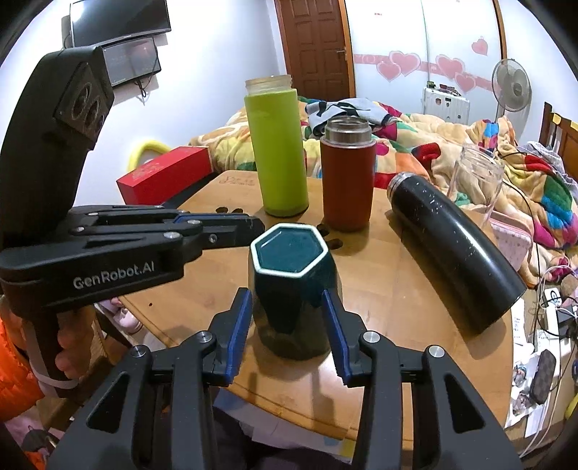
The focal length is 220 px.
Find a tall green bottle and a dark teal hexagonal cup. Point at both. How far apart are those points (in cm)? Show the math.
Tall green bottle: pixel (271, 106), depth ≈ 20.0 cm
Dark teal hexagonal cup: pixel (292, 265), depth ≈ 11.5 cm
Offset across the image ≈ 15.0 cm
Depth offset = 20.0 - 11.5 = 8.5 cm
Straight-line distance = √(offset across the image² + depth offset²) = √(15.0² + 8.5²) = 17.2 cm
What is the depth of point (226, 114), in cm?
169.4
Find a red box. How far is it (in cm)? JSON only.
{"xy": [163, 176], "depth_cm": 51.5}
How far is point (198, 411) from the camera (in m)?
0.044
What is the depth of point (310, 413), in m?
0.124
